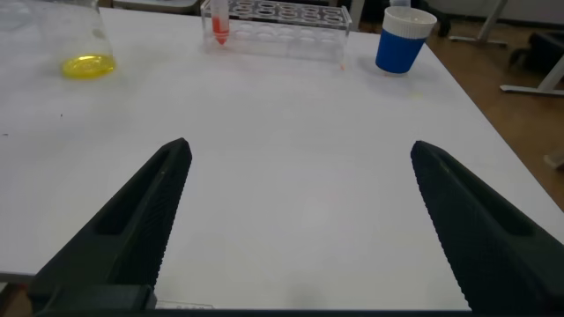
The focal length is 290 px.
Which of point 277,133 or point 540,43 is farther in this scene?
point 540,43

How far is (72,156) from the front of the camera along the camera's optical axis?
0.300m

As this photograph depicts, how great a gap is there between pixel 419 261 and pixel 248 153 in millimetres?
200

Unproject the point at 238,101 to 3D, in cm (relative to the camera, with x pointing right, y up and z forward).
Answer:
(-5.7, 8.3, 39.6)

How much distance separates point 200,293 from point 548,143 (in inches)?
84.22

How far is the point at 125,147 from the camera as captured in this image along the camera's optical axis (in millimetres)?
316

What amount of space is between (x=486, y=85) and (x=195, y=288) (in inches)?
98.99

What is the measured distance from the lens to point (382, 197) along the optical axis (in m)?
0.294

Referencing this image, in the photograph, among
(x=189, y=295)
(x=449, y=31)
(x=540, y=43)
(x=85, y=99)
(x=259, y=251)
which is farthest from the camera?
(x=449, y=31)

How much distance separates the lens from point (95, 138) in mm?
322

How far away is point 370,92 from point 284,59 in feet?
0.524

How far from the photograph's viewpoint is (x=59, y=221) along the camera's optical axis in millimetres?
245

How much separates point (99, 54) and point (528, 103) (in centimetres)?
249.2

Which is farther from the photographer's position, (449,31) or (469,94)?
(449,31)

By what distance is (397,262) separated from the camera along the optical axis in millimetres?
244

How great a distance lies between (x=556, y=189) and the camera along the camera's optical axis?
1.353 m

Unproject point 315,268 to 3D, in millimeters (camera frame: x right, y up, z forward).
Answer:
(30, -88, 235)

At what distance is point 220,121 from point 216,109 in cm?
2.8

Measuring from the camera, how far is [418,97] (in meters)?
0.442

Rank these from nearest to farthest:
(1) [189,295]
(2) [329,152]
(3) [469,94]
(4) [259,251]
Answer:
(1) [189,295]
(4) [259,251]
(2) [329,152]
(3) [469,94]

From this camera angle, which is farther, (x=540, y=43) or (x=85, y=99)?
(x=540, y=43)

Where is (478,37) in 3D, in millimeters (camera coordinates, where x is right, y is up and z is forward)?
(1865, 1167, 2659)

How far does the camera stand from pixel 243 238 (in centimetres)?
24.9
